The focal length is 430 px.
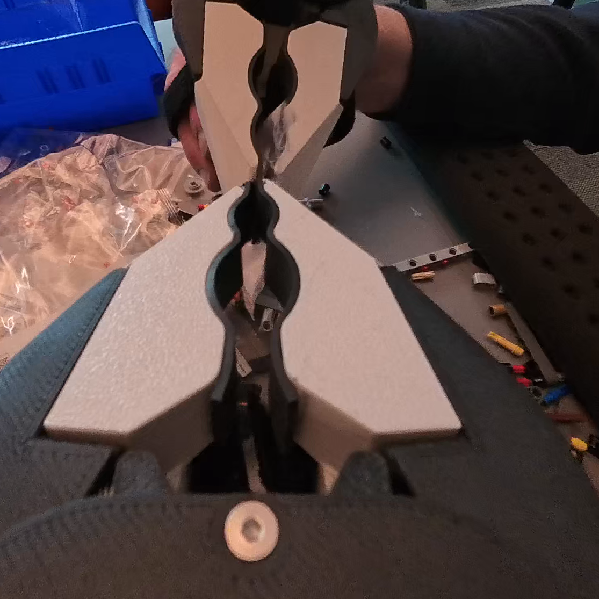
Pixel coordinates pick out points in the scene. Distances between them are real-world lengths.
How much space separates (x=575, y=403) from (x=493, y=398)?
0.25 meters

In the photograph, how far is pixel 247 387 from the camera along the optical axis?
0.865 feet

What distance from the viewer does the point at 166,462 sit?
0.07m

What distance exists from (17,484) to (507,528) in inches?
2.46

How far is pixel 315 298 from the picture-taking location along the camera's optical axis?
0.291ft

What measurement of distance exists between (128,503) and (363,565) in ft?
0.09

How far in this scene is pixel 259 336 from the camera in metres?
0.29

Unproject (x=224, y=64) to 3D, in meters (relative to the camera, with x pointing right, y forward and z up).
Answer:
(-0.030, 0.153, 0.093)

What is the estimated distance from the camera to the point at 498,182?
343 millimetres

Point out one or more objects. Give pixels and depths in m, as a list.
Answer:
- black perforated mat (577,273): 0.304 m

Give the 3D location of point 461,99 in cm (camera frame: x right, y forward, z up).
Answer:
(12.0, 32.3, 15.6)

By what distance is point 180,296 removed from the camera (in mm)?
86

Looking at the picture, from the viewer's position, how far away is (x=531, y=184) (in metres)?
0.34

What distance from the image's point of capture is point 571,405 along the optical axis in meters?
0.29
